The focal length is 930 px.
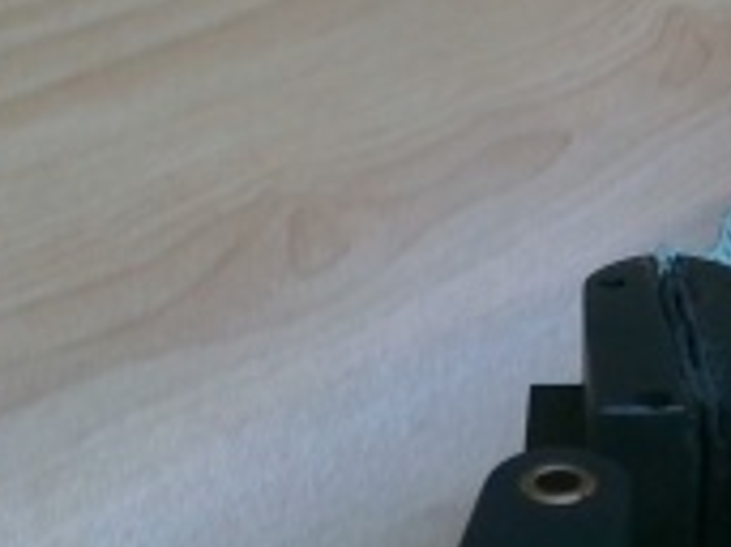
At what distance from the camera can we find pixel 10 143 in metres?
0.191

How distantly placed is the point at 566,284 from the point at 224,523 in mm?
74

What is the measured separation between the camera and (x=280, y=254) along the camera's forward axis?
0.180 meters

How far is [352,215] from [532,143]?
0.042 meters

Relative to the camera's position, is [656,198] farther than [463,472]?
Yes

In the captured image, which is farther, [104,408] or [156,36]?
[156,36]

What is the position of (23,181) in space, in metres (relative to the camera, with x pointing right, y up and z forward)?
(-0.060, 0.017, 0.187)

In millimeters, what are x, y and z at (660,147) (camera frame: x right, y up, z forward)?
(64, 28, 194)

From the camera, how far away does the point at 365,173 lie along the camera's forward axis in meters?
0.189

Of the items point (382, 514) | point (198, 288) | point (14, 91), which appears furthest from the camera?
point (14, 91)

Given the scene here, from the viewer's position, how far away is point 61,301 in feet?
0.573

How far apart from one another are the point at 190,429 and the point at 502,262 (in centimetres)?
6.3

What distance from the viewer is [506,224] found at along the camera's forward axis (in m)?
0.184

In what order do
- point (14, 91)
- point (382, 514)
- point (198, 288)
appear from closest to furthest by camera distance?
1. point (382, 514)
2. point (198, 288)
3. point (14, 91)

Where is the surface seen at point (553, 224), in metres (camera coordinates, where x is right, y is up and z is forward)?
(0.038, 0.010, 0.184)

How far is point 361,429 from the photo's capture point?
163 mm

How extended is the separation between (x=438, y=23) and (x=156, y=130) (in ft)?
0.212

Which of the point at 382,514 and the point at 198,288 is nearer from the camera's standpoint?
the point at 382,514

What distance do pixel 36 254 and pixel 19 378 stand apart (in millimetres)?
24

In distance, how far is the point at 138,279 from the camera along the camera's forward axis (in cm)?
17.7

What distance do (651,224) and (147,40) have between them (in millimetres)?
110

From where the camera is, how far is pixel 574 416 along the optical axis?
0.089m

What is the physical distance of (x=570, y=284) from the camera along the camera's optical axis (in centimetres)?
17.7
